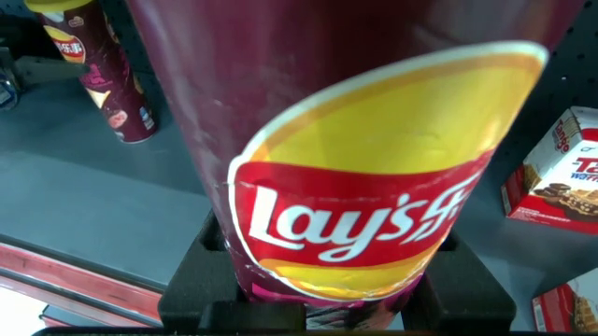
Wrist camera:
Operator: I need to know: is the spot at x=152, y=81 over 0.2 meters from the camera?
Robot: yes
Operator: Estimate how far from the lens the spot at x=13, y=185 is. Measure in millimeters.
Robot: 406 millimeters
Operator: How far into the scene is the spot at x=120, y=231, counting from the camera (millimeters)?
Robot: 355 millimeters
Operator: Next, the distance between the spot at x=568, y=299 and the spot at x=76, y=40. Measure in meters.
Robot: 0.525 meters
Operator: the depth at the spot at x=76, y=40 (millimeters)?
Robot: 327 millimeters
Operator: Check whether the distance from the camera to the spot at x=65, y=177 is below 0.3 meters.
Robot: no
